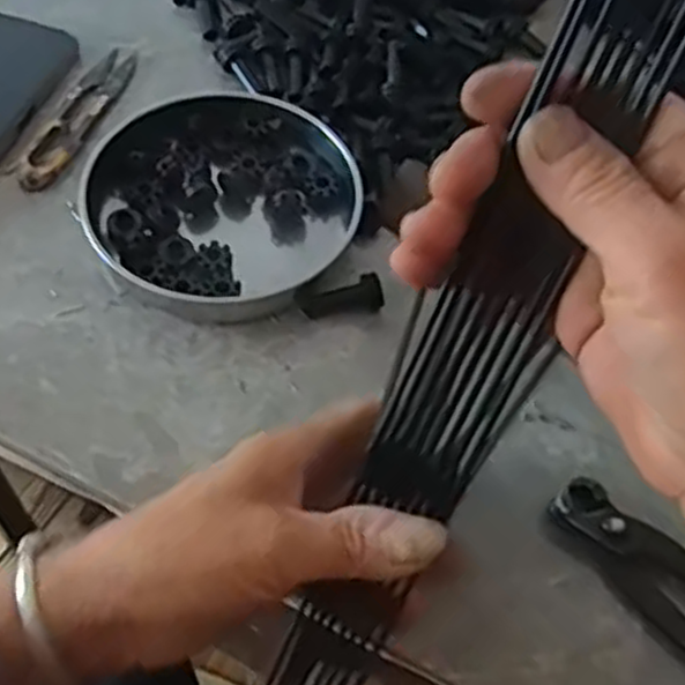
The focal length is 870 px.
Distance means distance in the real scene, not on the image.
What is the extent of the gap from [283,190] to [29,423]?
17.6cm

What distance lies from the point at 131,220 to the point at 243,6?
200mm

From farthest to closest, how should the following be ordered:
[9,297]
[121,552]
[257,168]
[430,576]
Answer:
[257,168]
[9,297]
[430,576]
[121,552]

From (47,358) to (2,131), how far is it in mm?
160

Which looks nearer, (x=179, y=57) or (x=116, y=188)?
(x=116, y=188)

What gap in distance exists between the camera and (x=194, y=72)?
0.534 metres

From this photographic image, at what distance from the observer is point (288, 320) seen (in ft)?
1.438

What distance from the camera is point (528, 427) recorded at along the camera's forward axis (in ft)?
1.391

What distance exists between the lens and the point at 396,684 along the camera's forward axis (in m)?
1.142

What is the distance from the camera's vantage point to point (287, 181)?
0.471 meters

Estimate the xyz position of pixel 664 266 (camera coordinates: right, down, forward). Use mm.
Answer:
(77, -19, 215)

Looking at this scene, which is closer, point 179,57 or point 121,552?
point 121,552

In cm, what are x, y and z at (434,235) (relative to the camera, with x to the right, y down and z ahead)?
(2.6, -3.1, 25.5)

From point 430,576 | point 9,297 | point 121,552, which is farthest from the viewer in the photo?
point 9,297

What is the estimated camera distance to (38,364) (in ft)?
1.356

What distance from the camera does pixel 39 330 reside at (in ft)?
1.382

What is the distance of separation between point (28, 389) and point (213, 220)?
0.142 m

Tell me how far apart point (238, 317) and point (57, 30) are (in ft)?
0.776

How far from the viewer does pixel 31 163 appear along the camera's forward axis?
470 mm

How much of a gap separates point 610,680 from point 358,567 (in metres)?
0.127

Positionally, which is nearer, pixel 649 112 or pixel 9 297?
pixel 649 112

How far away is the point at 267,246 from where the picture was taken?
0.488 m

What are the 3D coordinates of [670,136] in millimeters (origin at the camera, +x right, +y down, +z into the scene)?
(88, -56, 239)
